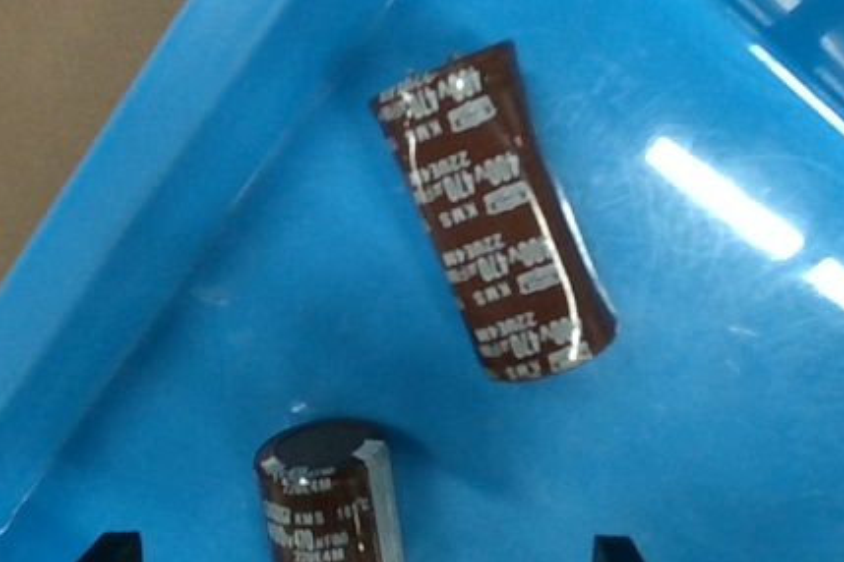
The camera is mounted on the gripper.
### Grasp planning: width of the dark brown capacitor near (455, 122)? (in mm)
Approx. 24 millimetres.

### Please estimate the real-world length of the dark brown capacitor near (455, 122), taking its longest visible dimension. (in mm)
Approx. 59 millimetres.

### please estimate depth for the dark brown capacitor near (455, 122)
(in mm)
Approx. 133 millimetres.

